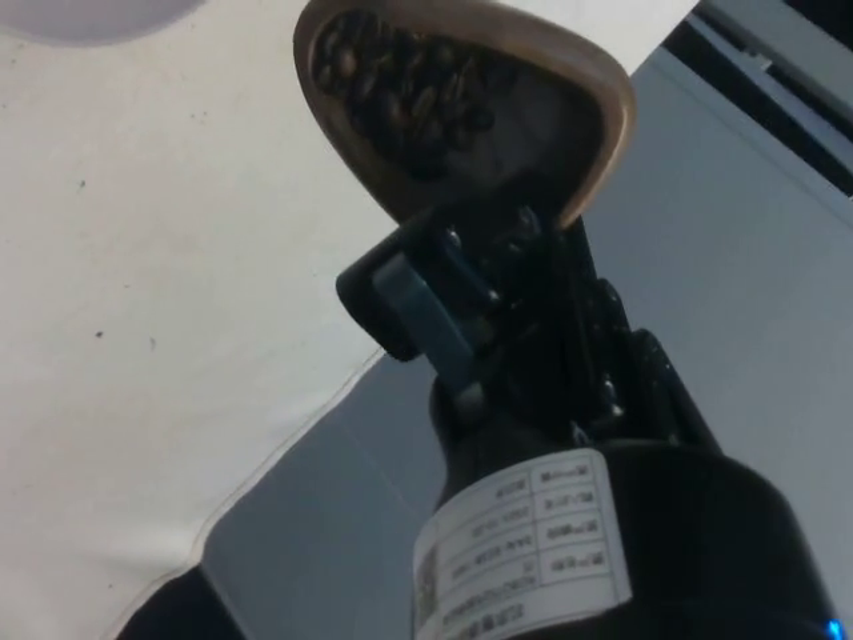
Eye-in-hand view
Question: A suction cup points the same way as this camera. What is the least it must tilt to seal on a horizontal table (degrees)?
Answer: around 69°

